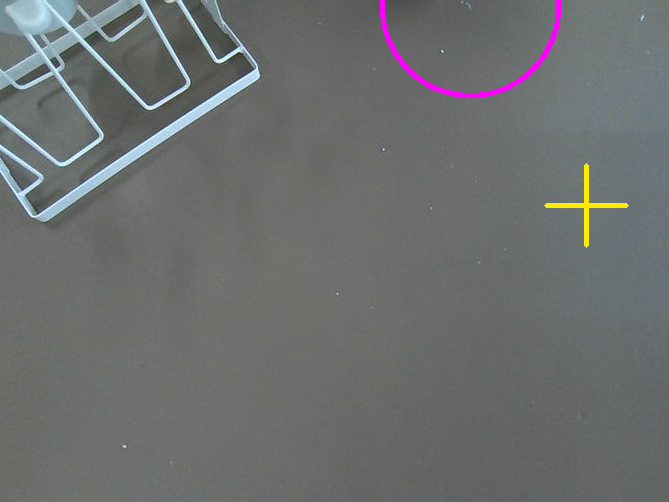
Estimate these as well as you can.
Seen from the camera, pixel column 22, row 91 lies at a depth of 43 centimetres.
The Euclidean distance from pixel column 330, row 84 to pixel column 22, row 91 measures 27 centimetres.
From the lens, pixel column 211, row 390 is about 38 centimetres away.
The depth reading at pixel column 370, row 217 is 41 centimetres.
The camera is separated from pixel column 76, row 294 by 39 centimetres.
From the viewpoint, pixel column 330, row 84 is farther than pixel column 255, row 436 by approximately 6 centimetres.
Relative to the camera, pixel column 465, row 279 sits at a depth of 40 centimetres.
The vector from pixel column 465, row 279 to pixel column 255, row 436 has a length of 21 centimetres.
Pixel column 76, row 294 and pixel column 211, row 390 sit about 14 centimetres from each other.
